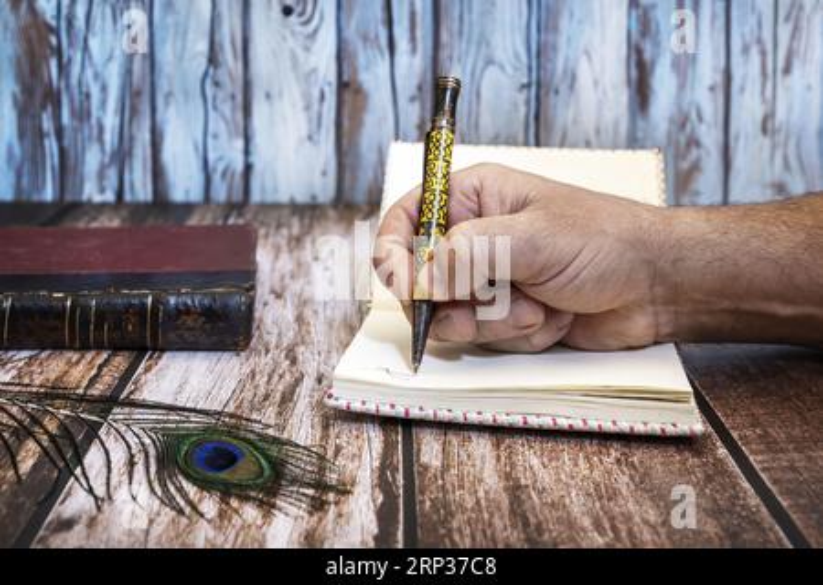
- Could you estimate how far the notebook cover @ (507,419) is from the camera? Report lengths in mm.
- Roughly 649 millimeters
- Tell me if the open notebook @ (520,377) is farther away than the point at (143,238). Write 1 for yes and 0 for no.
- 0
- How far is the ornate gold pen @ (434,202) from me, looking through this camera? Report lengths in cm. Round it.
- Roughly 69 centimeters
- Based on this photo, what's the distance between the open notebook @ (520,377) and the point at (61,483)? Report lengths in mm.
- Roughly 179 millimeters
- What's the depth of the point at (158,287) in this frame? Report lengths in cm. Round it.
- Roughly 72 centimeters
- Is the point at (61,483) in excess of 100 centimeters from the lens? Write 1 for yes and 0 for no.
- 0
